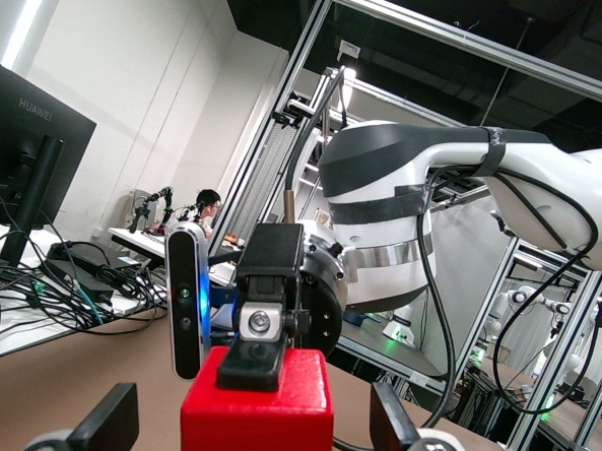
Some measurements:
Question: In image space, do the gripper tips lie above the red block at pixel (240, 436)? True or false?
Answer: true

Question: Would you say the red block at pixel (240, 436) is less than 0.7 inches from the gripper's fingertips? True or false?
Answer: false

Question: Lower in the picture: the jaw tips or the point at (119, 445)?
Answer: the point at (119, 445)

